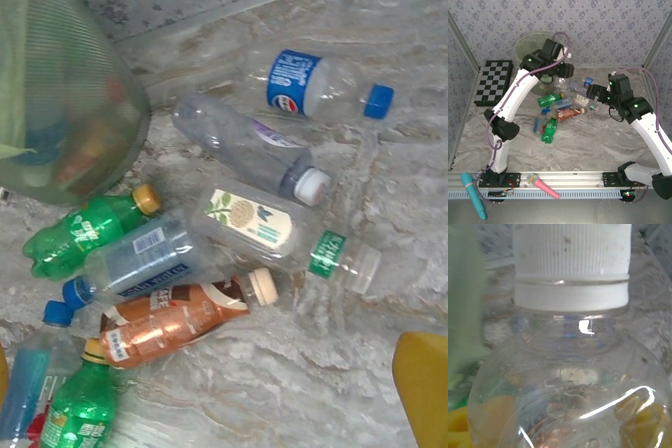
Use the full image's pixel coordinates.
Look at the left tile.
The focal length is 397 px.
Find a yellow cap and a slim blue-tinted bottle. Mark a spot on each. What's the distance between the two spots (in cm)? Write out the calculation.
Yellow cap: at (146, 199), depth: about 41.5 cm
Slim blue-tinted bottle: at (28, 388), depth: about 39.3 cm
Difference across the image: about 22.1 cm
Depth difference = 41.5 - 39.3 = 2.2 cm
Total distance = sqrt(difference across the image^2 + depth difference^2) = sqrt(22.1^2 + 2.2^2) = 22.2 cm
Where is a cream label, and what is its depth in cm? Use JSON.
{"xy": [275, 230], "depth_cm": 33.2}
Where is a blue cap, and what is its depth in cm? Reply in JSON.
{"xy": [379, 103], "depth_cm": 35.6}
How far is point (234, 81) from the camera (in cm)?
47.8
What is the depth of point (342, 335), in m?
0.34
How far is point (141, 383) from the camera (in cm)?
39.2
